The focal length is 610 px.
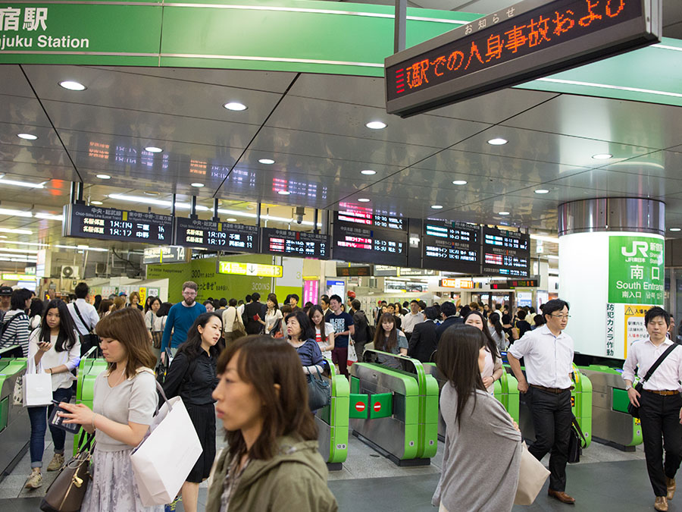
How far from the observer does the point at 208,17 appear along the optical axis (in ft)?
14.5

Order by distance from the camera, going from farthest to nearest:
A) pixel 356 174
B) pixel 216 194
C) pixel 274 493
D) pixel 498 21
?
pixel 216 194, pixel 356 174, pixel 498 21, pixel 274 493

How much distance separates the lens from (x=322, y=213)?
11.2 meters

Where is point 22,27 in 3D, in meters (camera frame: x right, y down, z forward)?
(-2.32, -1.66, 4.41)

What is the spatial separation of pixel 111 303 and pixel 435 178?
5621 millimetres

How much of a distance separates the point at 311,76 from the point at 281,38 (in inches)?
13.6

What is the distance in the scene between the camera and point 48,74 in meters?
4.64

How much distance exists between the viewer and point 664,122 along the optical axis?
5211 mm

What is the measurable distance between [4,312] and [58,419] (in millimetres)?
6234

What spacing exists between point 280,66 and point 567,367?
3416mm

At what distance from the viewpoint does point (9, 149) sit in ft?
23.4

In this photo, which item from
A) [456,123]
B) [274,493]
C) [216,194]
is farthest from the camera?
[216,194]

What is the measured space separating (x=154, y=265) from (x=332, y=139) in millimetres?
14878

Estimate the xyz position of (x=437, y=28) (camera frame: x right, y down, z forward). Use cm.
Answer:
(72, -169, 450)

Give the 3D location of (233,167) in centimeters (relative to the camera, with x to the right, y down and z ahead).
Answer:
(-137, -114, 775)

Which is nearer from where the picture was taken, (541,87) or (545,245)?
(541,87)

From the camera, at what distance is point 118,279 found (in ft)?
67.6

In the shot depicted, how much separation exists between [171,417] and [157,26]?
10.0 feet

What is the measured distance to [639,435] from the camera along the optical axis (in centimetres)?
684

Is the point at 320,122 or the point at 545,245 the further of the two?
the point at 545,245

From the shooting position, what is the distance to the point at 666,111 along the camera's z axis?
4.93m

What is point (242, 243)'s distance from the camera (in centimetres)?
1030

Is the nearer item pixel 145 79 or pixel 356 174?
pixel 145 79
